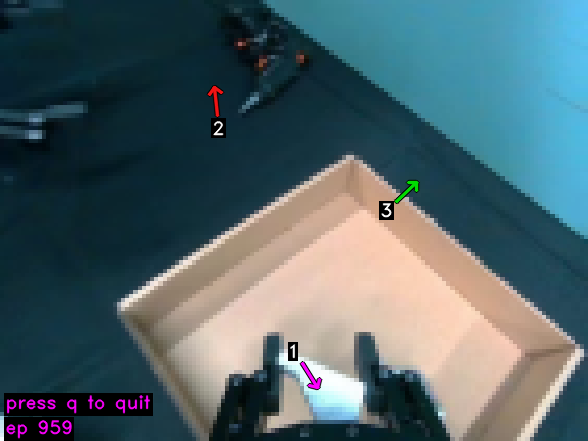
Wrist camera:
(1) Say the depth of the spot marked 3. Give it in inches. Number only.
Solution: 13.2
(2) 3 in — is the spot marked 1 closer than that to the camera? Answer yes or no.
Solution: no
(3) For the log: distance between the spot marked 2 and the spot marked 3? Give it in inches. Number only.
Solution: 9.0
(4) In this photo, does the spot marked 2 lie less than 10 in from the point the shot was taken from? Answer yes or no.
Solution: no
